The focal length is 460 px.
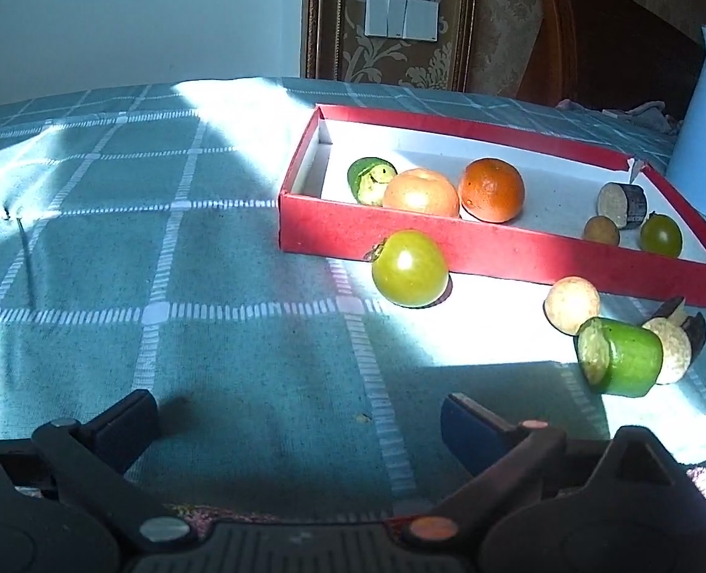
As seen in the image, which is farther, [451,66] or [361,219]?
[451,66]

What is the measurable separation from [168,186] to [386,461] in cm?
23.9

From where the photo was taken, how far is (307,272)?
23.0 centimetres

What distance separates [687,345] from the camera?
0.555 ft

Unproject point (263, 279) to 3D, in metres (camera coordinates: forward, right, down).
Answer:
(0.220, -0.043, -0.004)

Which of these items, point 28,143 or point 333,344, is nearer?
point 333,344

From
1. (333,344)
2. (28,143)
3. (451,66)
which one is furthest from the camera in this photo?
(451,66)

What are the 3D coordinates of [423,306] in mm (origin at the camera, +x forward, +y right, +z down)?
(218, 34, 9)

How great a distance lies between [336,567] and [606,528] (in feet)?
0.137

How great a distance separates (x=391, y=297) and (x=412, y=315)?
14mm

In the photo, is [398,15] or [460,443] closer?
[460,443]

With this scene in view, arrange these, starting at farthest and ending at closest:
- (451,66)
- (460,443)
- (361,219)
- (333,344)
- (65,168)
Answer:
1. (451,66)
2. (65,168)
3. (361,219)
4. (333,344)
5. (460,443)

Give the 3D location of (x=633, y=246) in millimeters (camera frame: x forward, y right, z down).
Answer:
(300, 213, -29)

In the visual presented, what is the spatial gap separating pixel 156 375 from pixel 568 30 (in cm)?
121.3

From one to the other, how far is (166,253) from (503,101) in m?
0.585

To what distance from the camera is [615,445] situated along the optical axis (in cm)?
8.5

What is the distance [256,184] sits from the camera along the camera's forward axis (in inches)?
12.10

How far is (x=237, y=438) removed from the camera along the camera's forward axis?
5.79 inches

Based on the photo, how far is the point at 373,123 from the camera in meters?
0.375

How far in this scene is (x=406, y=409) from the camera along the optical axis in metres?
0.167

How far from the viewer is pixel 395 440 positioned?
15.4 centimetres

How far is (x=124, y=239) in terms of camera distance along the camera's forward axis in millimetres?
237

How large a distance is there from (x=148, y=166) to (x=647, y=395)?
35.9 cm
